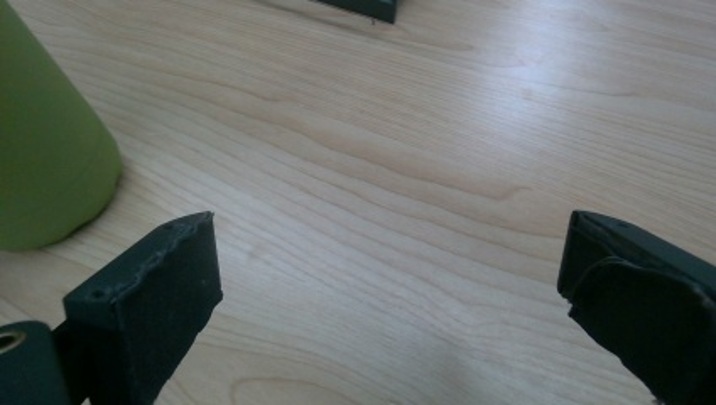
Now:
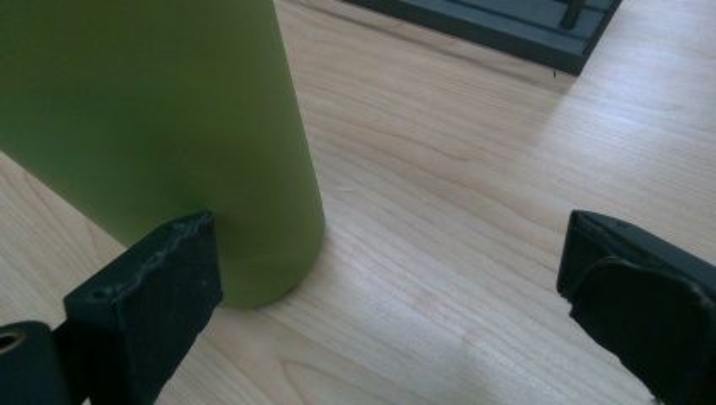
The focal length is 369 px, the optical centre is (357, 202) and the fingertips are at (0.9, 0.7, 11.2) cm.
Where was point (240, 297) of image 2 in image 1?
[22, 239]
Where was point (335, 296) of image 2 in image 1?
[130, 230]
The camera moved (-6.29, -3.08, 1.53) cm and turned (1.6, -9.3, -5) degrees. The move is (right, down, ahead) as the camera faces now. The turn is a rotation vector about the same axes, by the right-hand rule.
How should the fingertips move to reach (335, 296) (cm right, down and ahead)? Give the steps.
In image 1: (130, 230)
Lens distortion: small
Without the rotation = (130, 230) rotated by (-1.6, 9.3, 5) degrees = (203, 222)
Shift in x = 203 - 335 = -132 px
Pixels from centre = 203 - 357 = -154 px
Depth = (focal length × move right - pixels from centre × move ahead) / shift = (369 × (-6.29) - (-154) × 1.53) / (-132) = (-2321.01 - (-235.62)) / (-132) = -2085.39 / (-132) = 15.8 cm
Right of the camera = (x - centre x) × depth / focal length = (335 - 357) × 15.8 / 369 = -0.9 cm
Down from the camera = (y - centre y) × depth / focal length = (296 - 202) × 15.8 / 369 = 4.0 cm
Offset = (right, down, depth) - fingertips = (-0.9, 4.0, 15.8) - (0.9, 0.7, 11.2) = (-1.8, 3.3, 4.6) cm
Between the fingers? no
